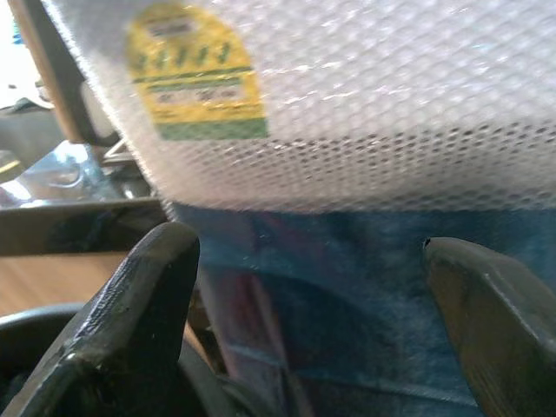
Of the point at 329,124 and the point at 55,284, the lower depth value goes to the point at 329,124.
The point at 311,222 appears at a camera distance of 267 millimetres.
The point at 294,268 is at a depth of 306 millimetres.
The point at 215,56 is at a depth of 190 millimetres.
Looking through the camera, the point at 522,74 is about 167 millimetres away.
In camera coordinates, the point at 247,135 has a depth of 221 millimetres.
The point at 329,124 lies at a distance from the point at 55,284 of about 590 millimetres.
